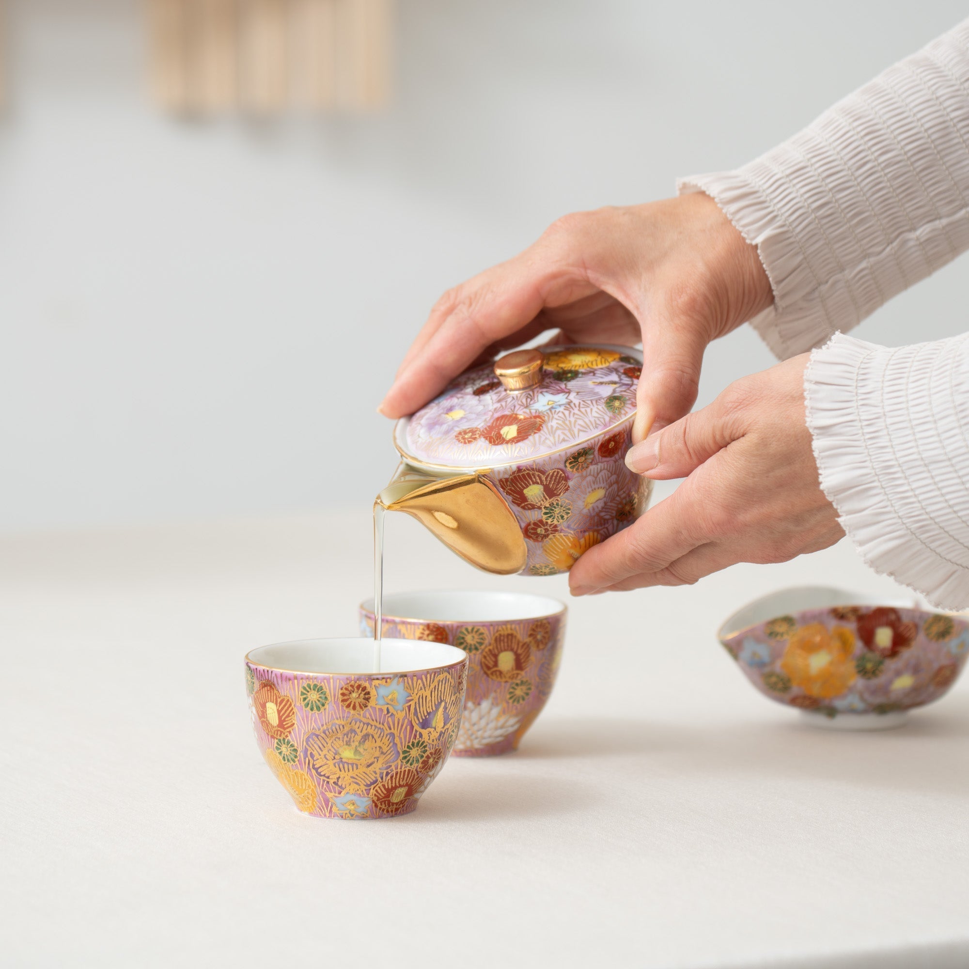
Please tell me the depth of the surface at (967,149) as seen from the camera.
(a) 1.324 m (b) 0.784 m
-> b
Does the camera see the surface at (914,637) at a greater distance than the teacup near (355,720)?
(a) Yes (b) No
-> a
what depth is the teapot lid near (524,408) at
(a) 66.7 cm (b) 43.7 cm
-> a
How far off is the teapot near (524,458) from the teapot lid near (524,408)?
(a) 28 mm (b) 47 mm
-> a
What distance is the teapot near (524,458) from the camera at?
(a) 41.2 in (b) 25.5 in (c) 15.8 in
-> b
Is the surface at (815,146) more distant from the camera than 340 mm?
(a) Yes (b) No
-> a
